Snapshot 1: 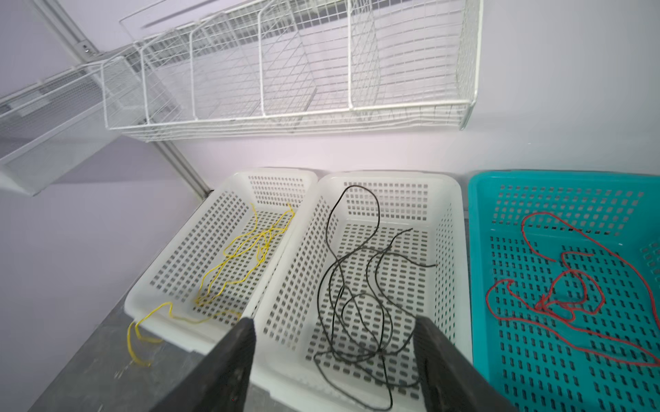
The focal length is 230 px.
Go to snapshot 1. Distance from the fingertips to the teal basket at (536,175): 42cm.
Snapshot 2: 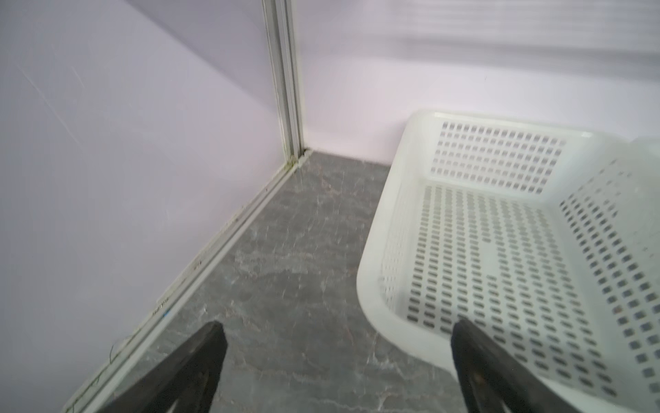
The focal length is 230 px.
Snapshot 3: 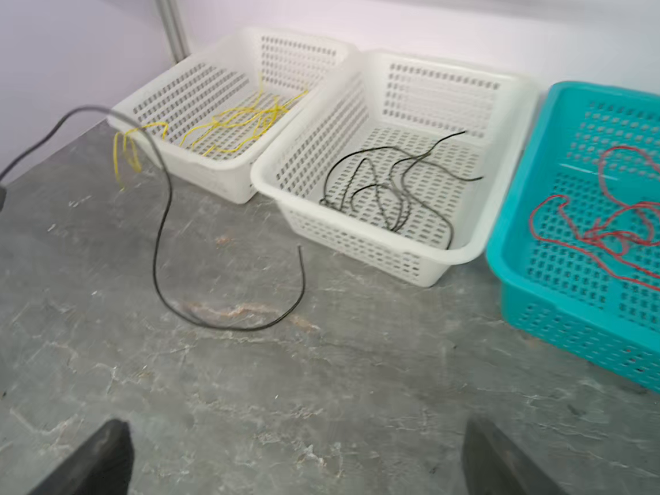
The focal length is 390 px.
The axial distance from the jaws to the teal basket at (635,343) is 16cm.
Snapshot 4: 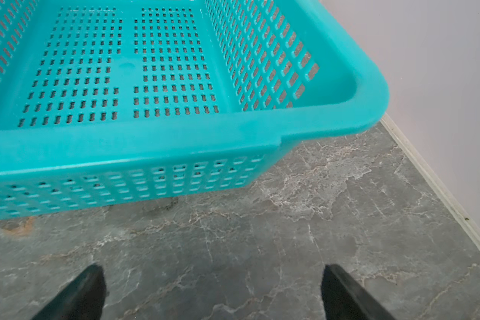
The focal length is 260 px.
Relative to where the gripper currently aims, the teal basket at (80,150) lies 4cm left and 5cm up.
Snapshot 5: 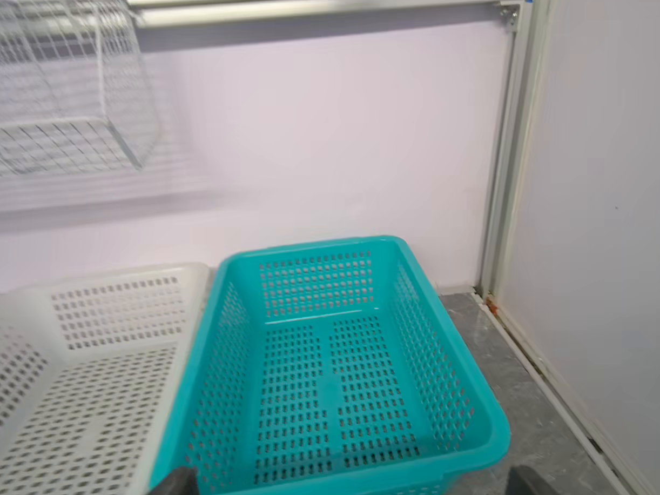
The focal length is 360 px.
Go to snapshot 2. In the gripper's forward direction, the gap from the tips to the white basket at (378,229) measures 10cm.
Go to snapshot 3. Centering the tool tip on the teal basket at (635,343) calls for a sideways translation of 26cm right.
